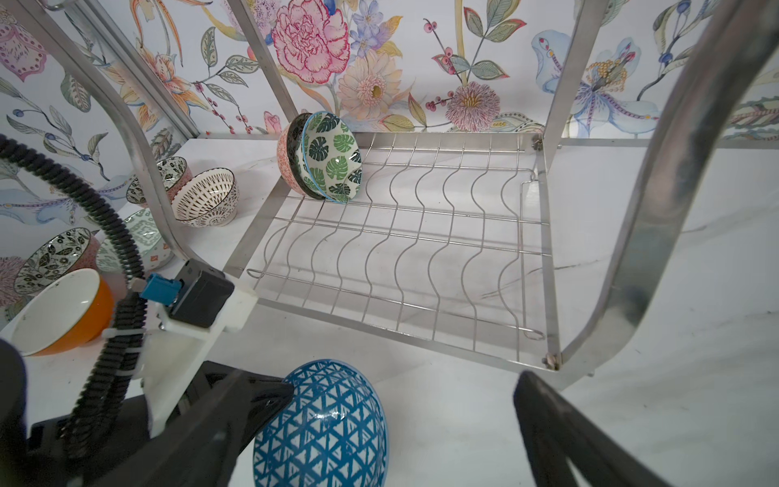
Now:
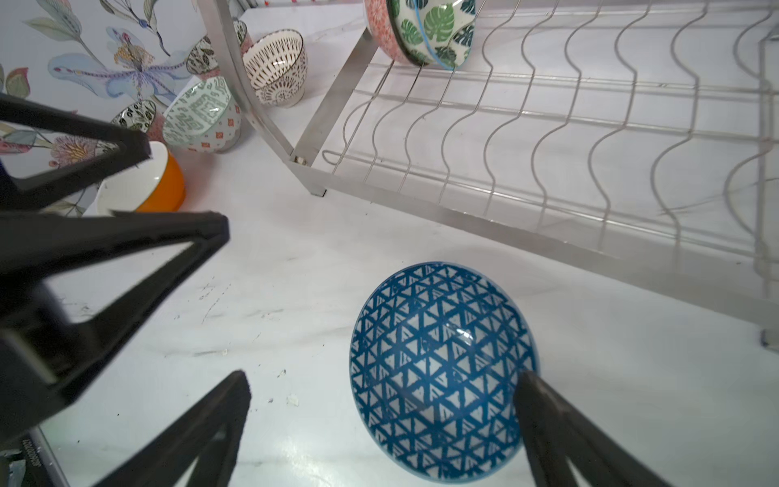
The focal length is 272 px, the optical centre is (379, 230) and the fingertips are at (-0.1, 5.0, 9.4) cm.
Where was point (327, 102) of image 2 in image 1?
[253, 227]
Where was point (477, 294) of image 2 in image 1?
[352, 386]
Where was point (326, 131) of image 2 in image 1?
[250, 254]
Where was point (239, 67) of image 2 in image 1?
[166, 209]
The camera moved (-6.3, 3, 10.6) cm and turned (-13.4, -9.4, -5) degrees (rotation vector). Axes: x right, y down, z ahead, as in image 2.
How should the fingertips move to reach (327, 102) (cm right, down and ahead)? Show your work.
In image 1: (253, 227)
Lens distortion: small, but non-square pixels can throw off triangulation
Depth by eye: about 29.0 cm
Right of the camera: about -5.5 cm
Down from the camera: about -12.7 cm
From the fingertips = (right, down, depth) - fingertips = (-5.5, -12.7, 29.0) - (-0.1, 5.0, 9.4) = (-5.4, -17.7, 19.6) cm
Between the fingers? no
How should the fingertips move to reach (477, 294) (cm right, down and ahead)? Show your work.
In image 1: (352, 386)
Lens distortion: small
With the camera's turn undone = (352, 386) rotated by (13.4, 9.4, 5) degrees = (388, 309)
Disparity in x = 388 - 477 = -89 px
Pixels from centre = 388 - 379 = 9 px
Depth = (focal length * move right - pixels from centre * move ahead) / disparity = (272 * (-6.3) - 9 * 10.6) / (-89) = (-1713.6 - 95.4) / (-89) = -1809 / (-89) = 20.3 cm
Right of the camera: about 7.3 cm
Down from the camera: about 4.5 cm
From the fingertips = (right, down, depth) - fingertips = (7.3, 4.5, 20.3) - (-0.1, 5.0, 9.4) = (7.4, -0.5, 10.9) cm
Between the fingers? no
